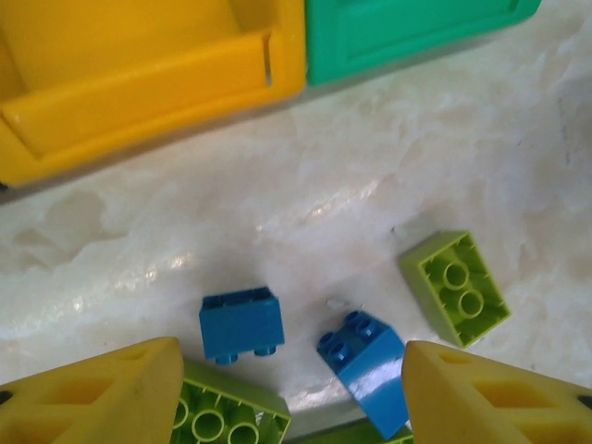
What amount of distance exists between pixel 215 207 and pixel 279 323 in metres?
0.063

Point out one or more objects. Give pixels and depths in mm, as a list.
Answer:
- lime brick (455, 287): 173 mm

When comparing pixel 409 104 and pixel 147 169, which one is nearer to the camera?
pixel 147 169

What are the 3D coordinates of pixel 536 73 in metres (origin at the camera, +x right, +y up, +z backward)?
(0.144, 0.088, -0.209)

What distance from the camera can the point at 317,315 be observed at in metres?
0.182

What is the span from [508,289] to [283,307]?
0.128 meters

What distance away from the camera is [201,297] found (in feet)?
0.562

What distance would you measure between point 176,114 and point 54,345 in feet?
0.377

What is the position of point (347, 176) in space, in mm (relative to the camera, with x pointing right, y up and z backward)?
(29, 25, -186)

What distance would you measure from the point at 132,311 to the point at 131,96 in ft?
0.309

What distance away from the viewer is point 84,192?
162 mm

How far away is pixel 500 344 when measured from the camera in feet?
0.659

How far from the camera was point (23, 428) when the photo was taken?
0.193 ft

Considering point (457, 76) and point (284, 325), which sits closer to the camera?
point (284, 325)

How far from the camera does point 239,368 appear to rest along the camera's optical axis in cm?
17.4

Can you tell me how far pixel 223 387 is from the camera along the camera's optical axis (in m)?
0.155

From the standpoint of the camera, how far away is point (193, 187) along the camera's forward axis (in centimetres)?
17.1

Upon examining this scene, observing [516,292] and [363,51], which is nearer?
[363,51]
